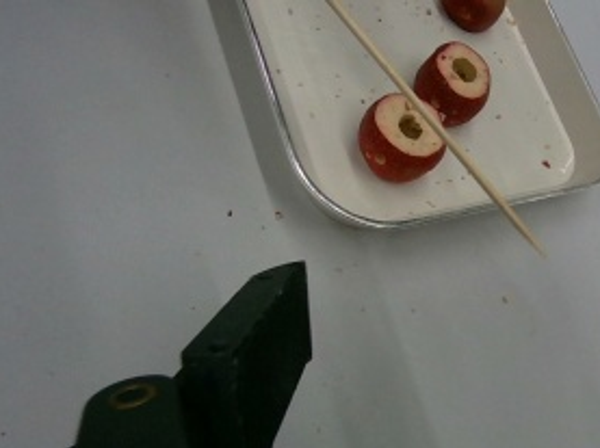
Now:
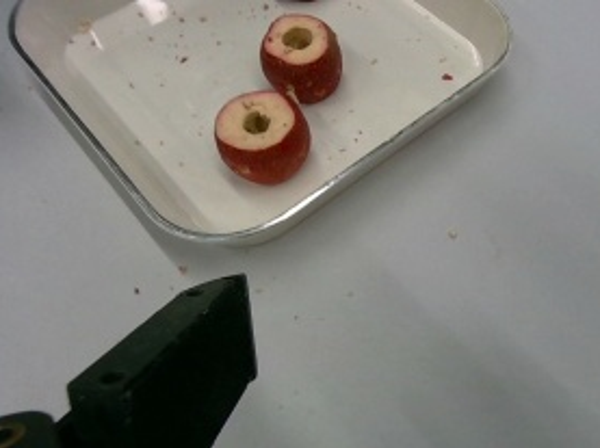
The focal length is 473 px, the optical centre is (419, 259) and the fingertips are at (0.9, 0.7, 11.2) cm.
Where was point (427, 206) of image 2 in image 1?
[495, 266]
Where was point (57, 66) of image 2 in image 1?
out of view
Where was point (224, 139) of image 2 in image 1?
[379, 126]
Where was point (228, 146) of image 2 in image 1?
[381, 134]
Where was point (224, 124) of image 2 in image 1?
[383, 111]
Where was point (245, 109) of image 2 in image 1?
[405, 109]
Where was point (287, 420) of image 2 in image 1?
[326, 400]
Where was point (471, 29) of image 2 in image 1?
[578, 136]
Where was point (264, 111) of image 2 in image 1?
[419, 119]
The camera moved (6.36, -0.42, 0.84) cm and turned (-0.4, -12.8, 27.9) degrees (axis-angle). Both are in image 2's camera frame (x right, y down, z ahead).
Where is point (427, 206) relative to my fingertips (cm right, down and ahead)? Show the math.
Match in image 1: (495, 266)
Lens distortion: small
With the camera's turn undone = (495, 266) rotated by (0.4, 12.8, -27.9) degrees = (598, 198)
Disparity in x = 598 − 427 = 171 px
Pixels from centre = 598 − 419 = 179 px
Depth = (focal length × move right − pixels from centre × move ahead) ÷ disparity = (473 × 6.36 − 179 × 0.84) ÷ 171 = (3008.28 − 150.36) ÷ 171 = 2857.92 ÷ 171 = 16.7 cm
Right of the camera = (x − centre x) × depth ÷ focal length = (427 − 419) × 16.7 ÷ 473 = 0.3 cm
Down from the camera = (y − centre y) × depth ÷ focal length = (206 − 259) × 16.7 ÷ 473 = -1.9 cm
Offset = (right, down, depth) − fingertips = (0.3, -1.9, 16.7) − (0.9, 0.7, 11.2) = (-0.6, -2.6, 5.5) cm
Would the fingertips close on that exact spot? no
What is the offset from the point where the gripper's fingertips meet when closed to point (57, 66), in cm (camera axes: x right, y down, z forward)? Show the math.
Match in image 1: out of view, so can't triangulate
Estimated depth ≈ 18.3 cm
Right of the camera ≈ -14.2 cm
Down from the camera ≈ -7.6 cm
Offset = (right, down, depth) − fingertips = (-14.2, -7.6, 18.3) − (0.9, 0.7, 11.2) = (-15.1, -8.3, 7.1) cm
Would the fingertips close on that exact spot? no
